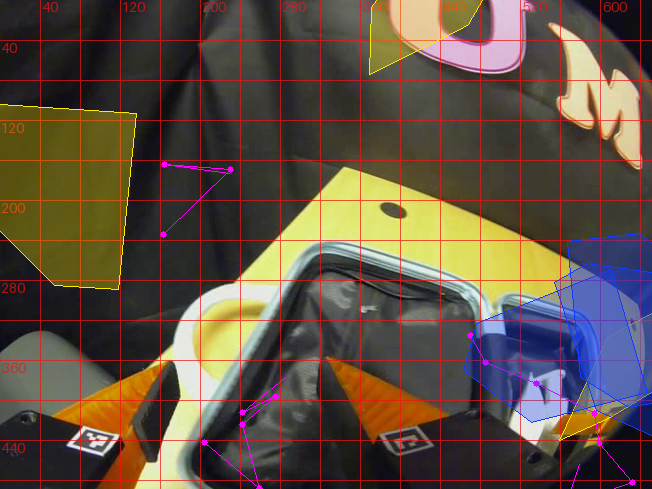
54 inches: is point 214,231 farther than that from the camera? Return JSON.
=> {"answer": false}
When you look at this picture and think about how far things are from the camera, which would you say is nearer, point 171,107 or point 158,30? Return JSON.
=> {"answer": "point 158,30"}
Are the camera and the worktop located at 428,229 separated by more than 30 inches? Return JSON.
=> {"answer": false}
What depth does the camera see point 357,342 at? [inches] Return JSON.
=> {"answer_in": 10.8}
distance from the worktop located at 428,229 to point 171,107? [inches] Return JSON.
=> {"answer_in": 23.9}
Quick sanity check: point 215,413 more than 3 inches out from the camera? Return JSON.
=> {"answer": true}
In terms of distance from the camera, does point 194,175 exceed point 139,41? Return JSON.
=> {"answer": true}
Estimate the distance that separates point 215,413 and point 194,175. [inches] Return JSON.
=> {"answer_in": 25.6}
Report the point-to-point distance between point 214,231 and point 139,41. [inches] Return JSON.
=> {"answer_in": 24.3}
